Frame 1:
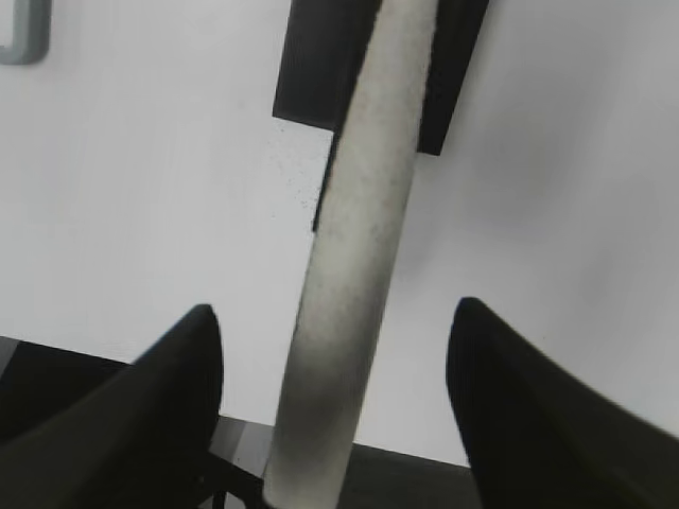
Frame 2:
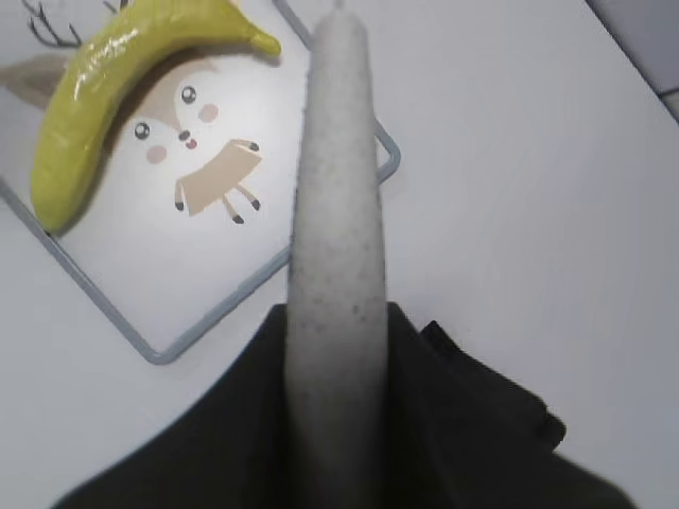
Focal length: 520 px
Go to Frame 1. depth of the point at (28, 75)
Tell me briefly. 23.3 cm.
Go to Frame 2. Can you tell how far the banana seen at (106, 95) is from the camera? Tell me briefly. Somewhere near 31.0 cm.
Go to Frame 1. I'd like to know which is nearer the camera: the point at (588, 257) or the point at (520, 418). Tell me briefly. The point at (520, 418), I think.
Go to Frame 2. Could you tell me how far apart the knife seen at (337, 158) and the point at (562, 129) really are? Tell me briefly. The distance is about 33.6 cm.
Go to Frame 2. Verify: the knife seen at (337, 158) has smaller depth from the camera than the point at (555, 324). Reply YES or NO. YES
